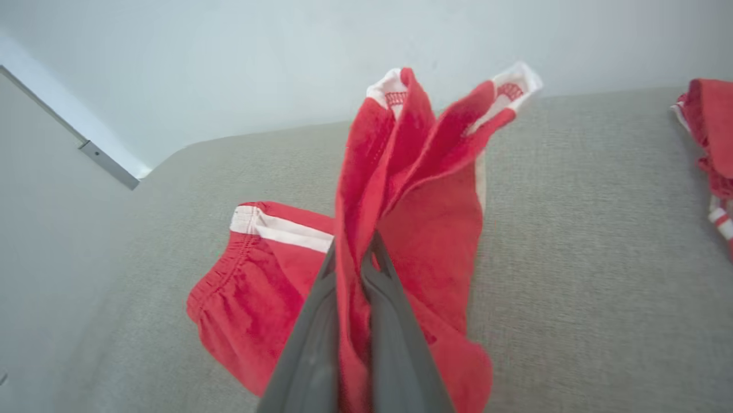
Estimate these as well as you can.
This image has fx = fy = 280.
How far away does the surface at (199,378) sit from the point where this was shot in inches? A rough figure will do.
9
The surface at (192,33) or the surface at (431,55): which one is nearer the camera?
surface at (431,55)
which is deeper the surface at (78,31) or the surface at (520,267)
surface at (78,31)
Less than 4 in between the lens and the surface at (574,353)? Write 1 for yes and 0 for no.
0
what is distance of the surface at (205,191) to the camera
(in inches) A rough figure will do.
16
Between the surface at (520,267) and the surface at (78,31), how far is it in inches? A rough figure will do.
42
